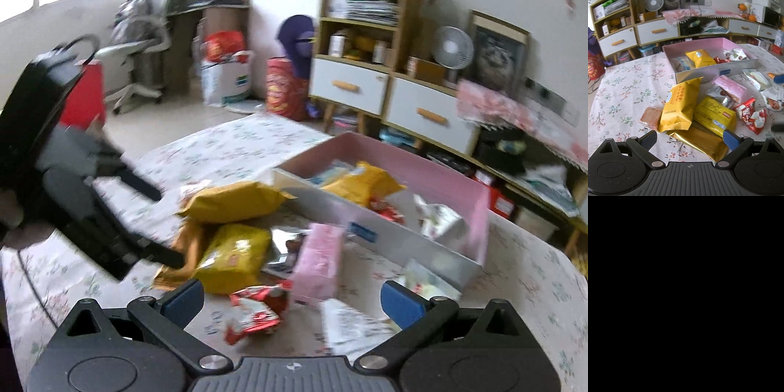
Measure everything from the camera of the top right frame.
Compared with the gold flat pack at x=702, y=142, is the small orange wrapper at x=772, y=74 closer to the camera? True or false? False.
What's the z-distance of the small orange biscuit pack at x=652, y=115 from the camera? 19.5 centimetres.
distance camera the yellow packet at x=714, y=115 18.3 centimetres.
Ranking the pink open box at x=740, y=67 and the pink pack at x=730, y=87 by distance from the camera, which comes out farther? The pink open box.
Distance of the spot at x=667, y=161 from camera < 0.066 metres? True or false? False.
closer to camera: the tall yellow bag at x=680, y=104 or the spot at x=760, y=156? The spot at x=760, y=156.
